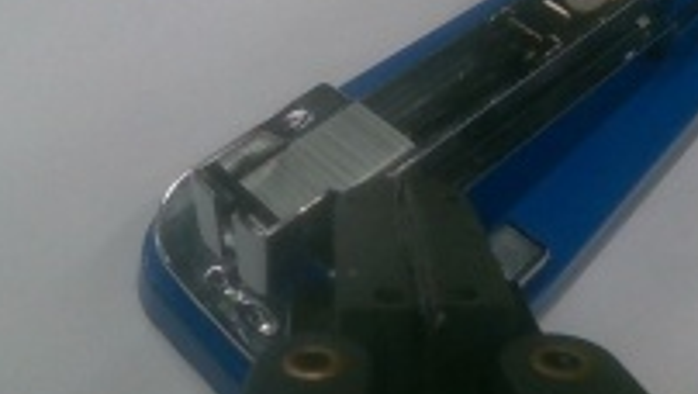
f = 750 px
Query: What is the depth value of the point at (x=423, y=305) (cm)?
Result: 7.6 centimeters
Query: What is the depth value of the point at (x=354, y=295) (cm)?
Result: 7.6 centimeters
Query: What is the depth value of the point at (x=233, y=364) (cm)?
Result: 11.0 centimeters
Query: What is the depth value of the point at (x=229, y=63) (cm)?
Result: 16.7 centimeters
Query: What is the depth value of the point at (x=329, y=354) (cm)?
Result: 7.1 centimeters
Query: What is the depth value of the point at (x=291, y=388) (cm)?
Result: 6.7 centimeters
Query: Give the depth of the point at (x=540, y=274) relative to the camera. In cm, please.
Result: 11.9 centimeters
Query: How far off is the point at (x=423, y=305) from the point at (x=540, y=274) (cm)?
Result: 4.9 centimeters
